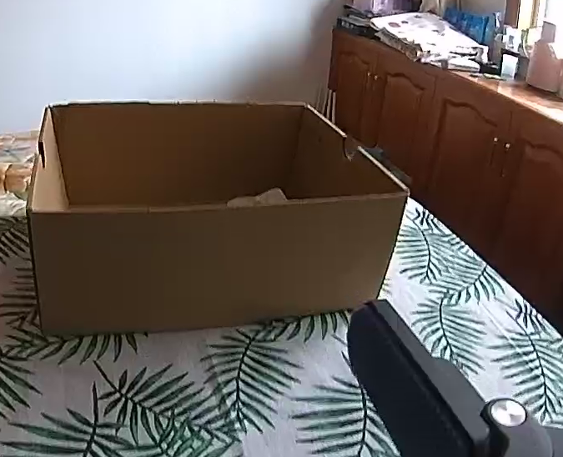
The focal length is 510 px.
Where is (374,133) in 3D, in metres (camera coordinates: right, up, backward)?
(0.413, 0.393, -2.173)

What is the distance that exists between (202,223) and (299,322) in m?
0.146

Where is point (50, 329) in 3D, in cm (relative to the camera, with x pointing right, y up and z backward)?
(-17.9, -8.5, -37.4)

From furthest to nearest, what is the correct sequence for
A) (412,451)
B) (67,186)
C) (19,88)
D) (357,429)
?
1. (19,88)
2. (67,186)
3. (357,429)
4. (412,451)

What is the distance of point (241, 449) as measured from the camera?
0.327 m

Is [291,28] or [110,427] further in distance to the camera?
[291,28]

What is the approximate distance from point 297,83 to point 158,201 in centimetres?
194.1

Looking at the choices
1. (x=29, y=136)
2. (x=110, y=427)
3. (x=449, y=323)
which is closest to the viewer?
(x=110, y=427)

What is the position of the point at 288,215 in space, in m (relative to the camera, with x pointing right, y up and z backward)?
(0.005, 0.010, -0.386)

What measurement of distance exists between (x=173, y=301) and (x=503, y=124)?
4.644ft

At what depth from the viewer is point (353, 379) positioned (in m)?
0.401

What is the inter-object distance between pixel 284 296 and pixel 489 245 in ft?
4.568

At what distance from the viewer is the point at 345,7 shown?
2277mm

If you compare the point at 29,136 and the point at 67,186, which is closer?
the point at 67,186

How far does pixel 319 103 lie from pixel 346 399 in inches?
88.79

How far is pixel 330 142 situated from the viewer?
546 millimetres

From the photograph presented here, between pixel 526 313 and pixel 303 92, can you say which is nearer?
pixel 526 313

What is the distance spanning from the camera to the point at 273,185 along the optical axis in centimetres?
63.6

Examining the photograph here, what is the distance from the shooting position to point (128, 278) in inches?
14.54

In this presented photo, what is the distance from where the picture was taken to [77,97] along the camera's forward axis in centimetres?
201.6

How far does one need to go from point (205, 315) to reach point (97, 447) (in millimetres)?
147

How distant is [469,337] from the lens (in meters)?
0.462

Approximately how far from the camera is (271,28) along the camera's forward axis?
7.253ft
